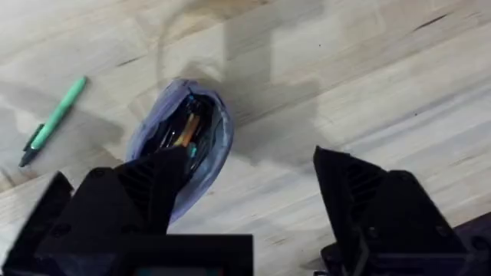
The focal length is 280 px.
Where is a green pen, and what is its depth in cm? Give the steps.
Location: (47, 127)
Opposite edges: (19, 166), (83, 76)
Apparent size = √((83 − 19)² + (166 − 76)²) = 110 px
Real size ≈ 14.5 cm
Depth = focal length × real size / apparent size = 280 × 14.5 / 110 = 36.9 cm
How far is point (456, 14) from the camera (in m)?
0.383
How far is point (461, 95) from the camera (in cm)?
41.6
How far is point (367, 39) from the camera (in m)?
0.378
